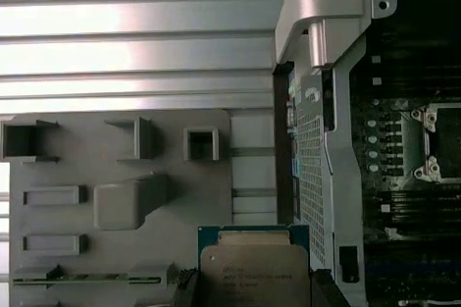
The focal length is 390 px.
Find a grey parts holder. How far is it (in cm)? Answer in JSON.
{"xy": [110, 203], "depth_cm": 23.9}
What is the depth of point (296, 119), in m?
0.34
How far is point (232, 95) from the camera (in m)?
0.39
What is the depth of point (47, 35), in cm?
39.6
